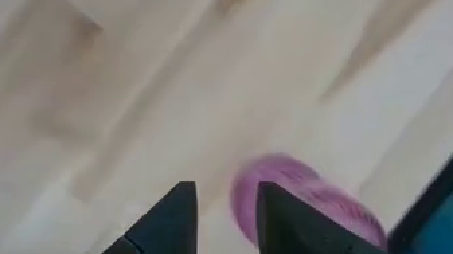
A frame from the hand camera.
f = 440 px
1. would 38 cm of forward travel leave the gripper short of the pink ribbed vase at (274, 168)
No.
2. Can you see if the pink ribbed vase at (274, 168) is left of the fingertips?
No.
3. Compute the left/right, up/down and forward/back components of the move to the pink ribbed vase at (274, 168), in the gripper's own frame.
4.9 cm to the right, 8.1 cm down, 19.0 cm forward.
